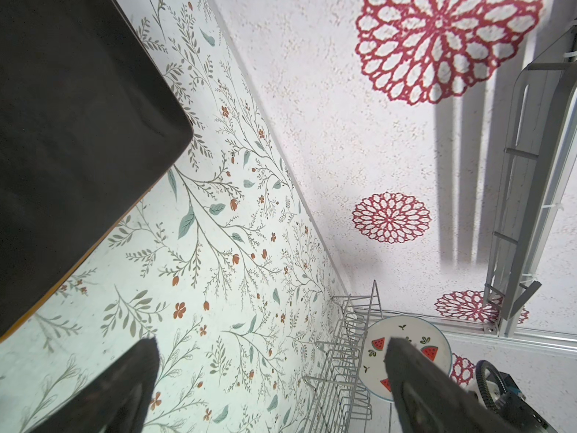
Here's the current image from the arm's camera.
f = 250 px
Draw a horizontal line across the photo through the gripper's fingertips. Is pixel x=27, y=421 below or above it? below
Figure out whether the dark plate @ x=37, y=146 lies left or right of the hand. left
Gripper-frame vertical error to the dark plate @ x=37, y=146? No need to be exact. 5 cm up
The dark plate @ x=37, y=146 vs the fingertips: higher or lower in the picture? higher
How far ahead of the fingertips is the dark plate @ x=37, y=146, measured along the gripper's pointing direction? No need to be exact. 9 cm
